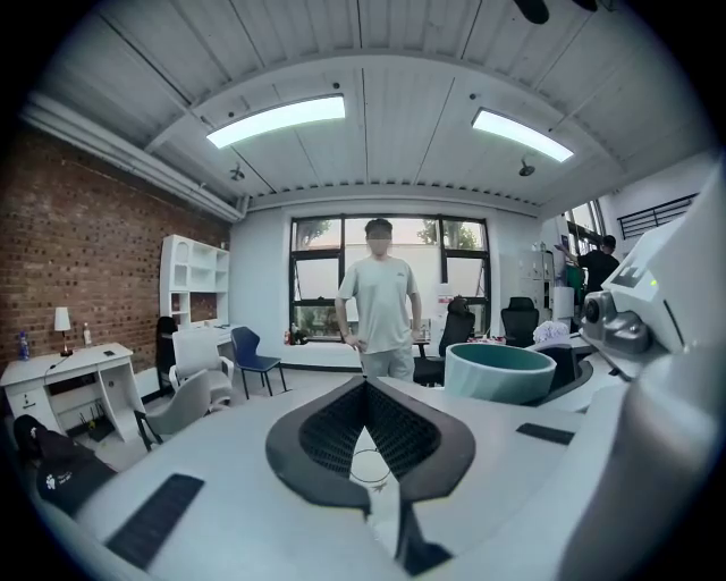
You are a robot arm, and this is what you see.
How far off is the point at (469, 258) from whoever took this picture (m)? 2.72 m
Taking depth into account, what's the distance between the point at (256, 191) and the point at (250, 281) (m)? 1.51 m
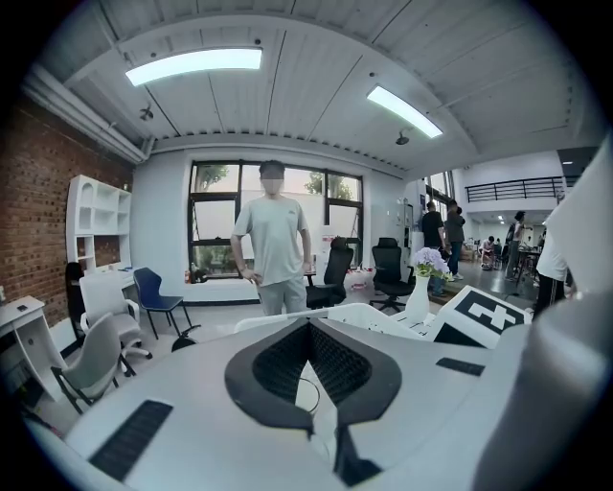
How far off is the point at (298, 303) from whoever took this picture (m)? 1.14 m
Taking depth into account, what's the distance between the point at (298, 303) and the point at (285, 200) (m)? 0.84 m
